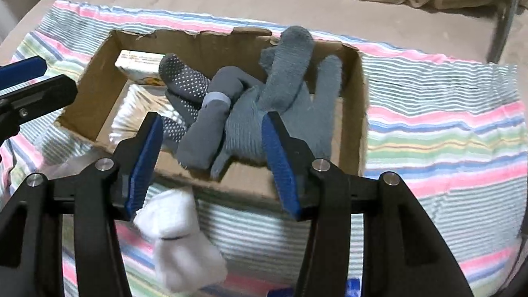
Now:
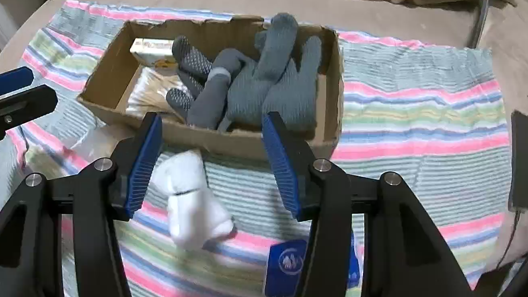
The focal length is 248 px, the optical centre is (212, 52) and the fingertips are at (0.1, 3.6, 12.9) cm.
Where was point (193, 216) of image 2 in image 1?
[183, 263]
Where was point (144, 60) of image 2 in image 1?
[132, 76]
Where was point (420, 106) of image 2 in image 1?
[444, 135]
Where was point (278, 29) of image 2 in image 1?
[289, 46]
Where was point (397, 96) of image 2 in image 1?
[419, 122]
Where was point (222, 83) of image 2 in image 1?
[220, 112]
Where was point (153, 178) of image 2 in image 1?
[139, 216]
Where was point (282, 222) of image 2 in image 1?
[280, 268]
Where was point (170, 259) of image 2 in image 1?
out of view
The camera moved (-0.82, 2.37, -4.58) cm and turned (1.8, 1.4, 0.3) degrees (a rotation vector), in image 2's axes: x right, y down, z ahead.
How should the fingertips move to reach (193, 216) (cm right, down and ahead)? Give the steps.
In image 1: (183, 263)
Lens distortion: too large to triangulate
Estimated depth ~ 17.1 cm
Right of the camera ~ -1.5 cm
Down from the camera ~ 13.4 cm
Offset = (right, down, depth) - fingertips = (-1.5, 13.4, 17.1) - (0.1, 3.6, 12.9) = (-1.6, 9.8, 4.2) cm
If I closed now, would that point be between the fingertips? no
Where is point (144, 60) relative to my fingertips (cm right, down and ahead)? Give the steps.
In image 1: (132, 76)
Lens distortion: small
With the camera's turn undone = (132, 76) rotated by (-1.8, -1.4, -0.3) degrees = (125, 85)
Disparity in y = 85 - 60 = 25 px
Pixels from centre = 85 - 52 = 33 px
Depth = (focal length * move down - pixels from centre * move ahead) / disparity = (248 * 2.37 - 33 * (-4.58)) / 25 = (587.76 - (-151.14)) / 25 = 738.9 / 25 = 29.6 cm
Right of the camera ~ -8.3 cm
Down from the camera ~ 0.9 cm
Offset = (right, down, depth) - fingertips = (-8.3, 0.9, 29.6) - (0.1, 3.6, 12.9) = (-8.4, -2.7, 16.7) cm
If I closed now, would that point be between the fingertips? no
